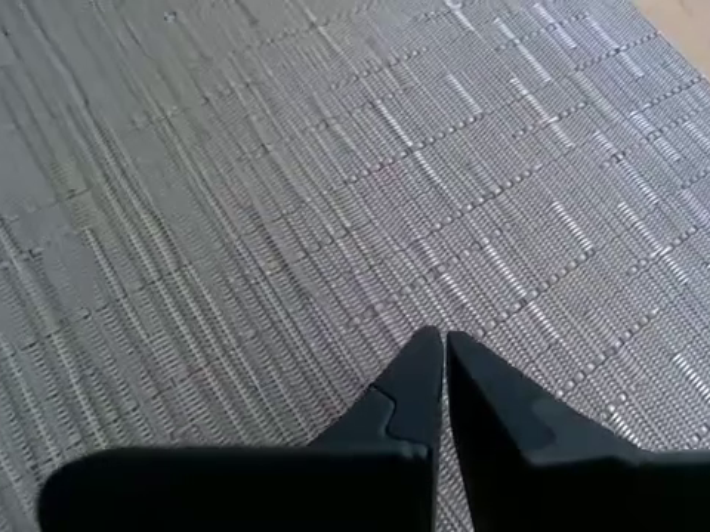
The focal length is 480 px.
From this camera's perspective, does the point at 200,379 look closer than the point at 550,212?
Yes

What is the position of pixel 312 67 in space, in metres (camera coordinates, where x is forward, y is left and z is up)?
(0.152, 0.013, 0.062)

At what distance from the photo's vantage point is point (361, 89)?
151mm

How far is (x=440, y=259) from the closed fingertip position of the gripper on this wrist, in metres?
0.031

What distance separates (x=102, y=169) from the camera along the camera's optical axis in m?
0.131

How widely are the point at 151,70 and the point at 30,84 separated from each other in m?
0.031

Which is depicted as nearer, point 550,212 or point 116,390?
point 116,390

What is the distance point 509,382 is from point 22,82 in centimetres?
14.9

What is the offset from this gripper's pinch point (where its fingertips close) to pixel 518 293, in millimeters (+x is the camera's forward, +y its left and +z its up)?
(22, -24, 11)

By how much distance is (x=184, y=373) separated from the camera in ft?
0.374

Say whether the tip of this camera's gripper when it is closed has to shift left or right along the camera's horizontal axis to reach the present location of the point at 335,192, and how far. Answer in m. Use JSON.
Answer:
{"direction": "left", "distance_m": 0.026}

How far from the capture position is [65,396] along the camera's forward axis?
0.111 metres

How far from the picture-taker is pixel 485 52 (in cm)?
16.3

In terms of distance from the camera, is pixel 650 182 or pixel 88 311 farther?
pixel 650 182

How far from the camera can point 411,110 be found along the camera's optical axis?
150 mm

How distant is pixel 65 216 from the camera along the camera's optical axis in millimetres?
125

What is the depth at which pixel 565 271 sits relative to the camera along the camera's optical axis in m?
0.133

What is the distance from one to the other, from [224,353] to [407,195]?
0.065 m

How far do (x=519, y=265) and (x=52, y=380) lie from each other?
11.8 cm

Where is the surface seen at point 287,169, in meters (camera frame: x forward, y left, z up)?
(0.137, 0.018, 0.027)

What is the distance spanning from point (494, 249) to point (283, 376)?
0.067m

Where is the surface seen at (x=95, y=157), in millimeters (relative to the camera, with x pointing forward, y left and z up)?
(132, 68, 29)

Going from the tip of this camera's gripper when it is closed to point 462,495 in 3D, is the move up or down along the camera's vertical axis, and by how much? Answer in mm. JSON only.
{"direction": "down", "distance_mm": 36}

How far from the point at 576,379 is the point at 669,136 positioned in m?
0.100

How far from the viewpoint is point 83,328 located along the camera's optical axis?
11.6cm
